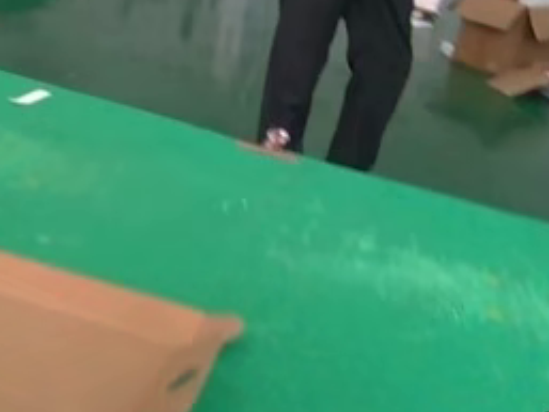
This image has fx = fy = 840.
Q1. Work out how far the point at (310, 37) is from the camera's viewpoint. A rough figure will do.
A1. 1.87 metres.

Q2. how far is it the point at (218, 193) to the point at (39, 186)
A rough figure will do.
A2. 0.18 metres.

Q3. distance from camera to the point at (13, 184)? A rough figure will do.
A3. 0.77 metres.

Q4. Can you estimate how far the point at (289, 229) is from the point at (178, 148)? A rough figure will do.
A4. 0.20 metres.

Q5. What distance is there between the point at (503, 261) and the point at (13, 184)? A rough figure will do.
A5. 0.46 metres.

Q6. What depth does the camera see the point at (218, 193) at? A rough figure will do.
A6. 0.83 metres.

